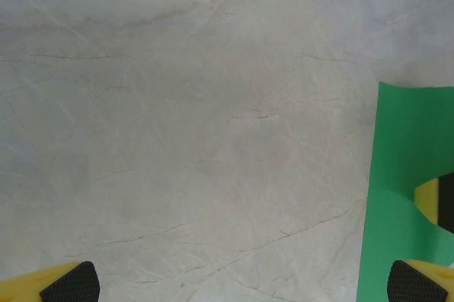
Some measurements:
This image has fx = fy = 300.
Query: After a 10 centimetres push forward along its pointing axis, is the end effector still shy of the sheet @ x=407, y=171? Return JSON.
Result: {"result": true}
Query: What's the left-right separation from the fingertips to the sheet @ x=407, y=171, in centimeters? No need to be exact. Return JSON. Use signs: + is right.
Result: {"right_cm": 16}
